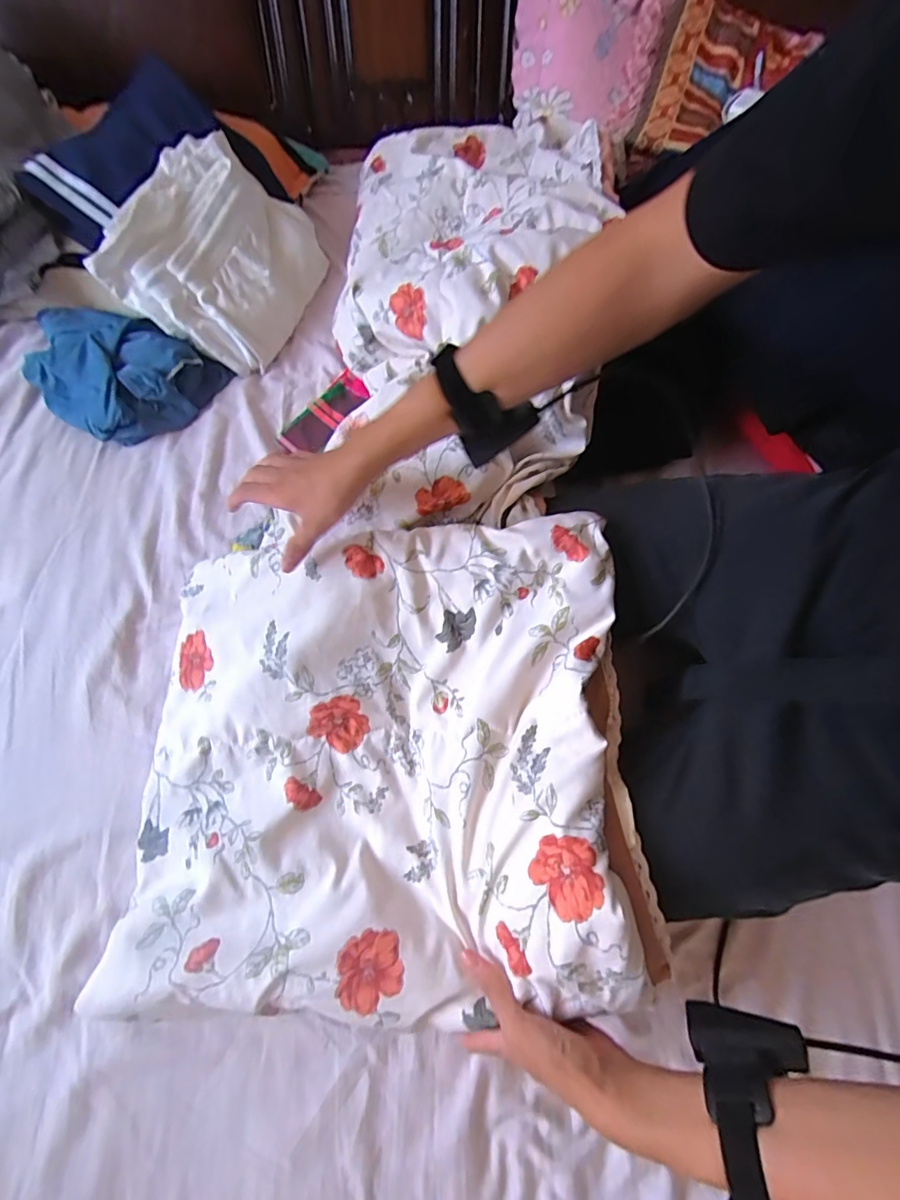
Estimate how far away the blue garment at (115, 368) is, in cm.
65.0
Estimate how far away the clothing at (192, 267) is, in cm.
66.6
